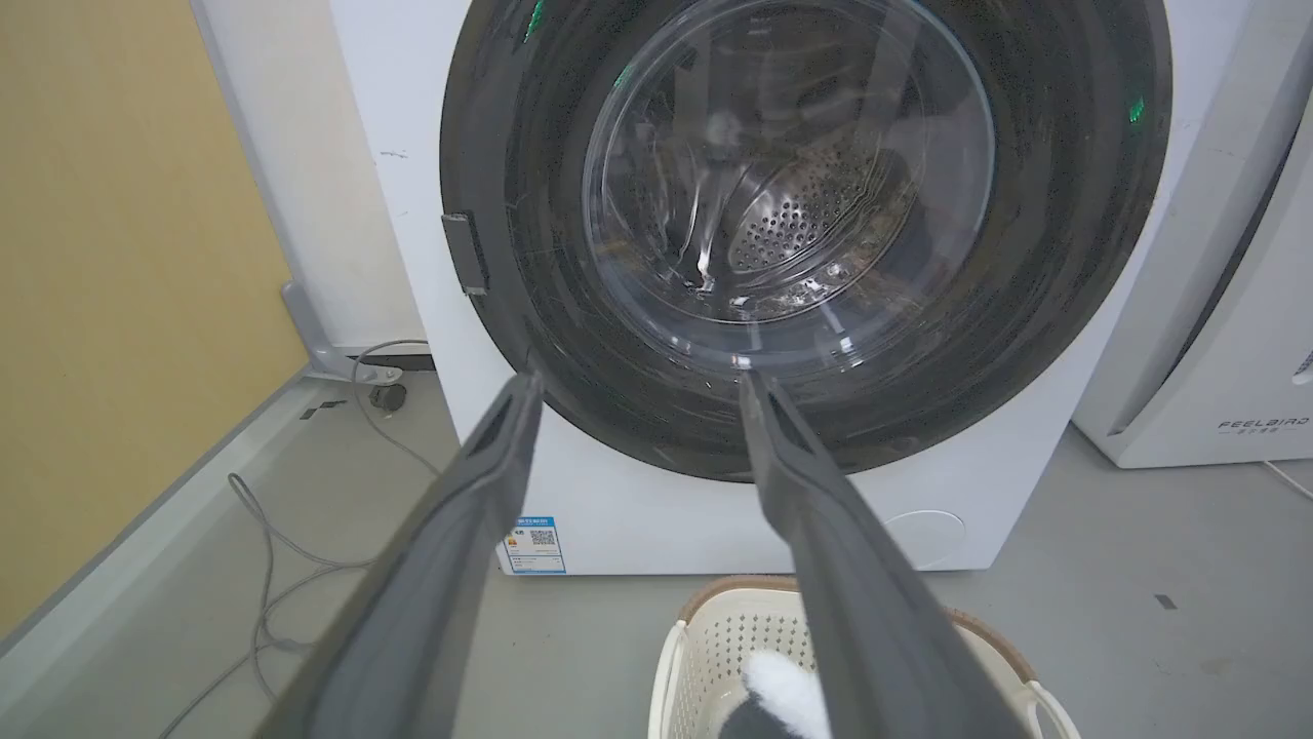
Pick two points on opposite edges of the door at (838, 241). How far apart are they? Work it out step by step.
Real size: about 47.6 cm
Endpoints: (464, 241), (1137, 241)
Apparent size = 1137 - 464 = 673 px
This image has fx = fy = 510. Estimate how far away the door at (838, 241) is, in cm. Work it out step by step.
Distance = focal length * real size / apparent size = 510 * 47.6 / 673 = 36.1 cm
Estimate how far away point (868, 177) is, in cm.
41.5
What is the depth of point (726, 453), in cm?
46.2
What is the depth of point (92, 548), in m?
0.637
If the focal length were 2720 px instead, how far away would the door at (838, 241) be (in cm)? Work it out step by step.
Distance = focal length * real size / apparent size = 2720 * 47.6 / 673 = 192.4 cm
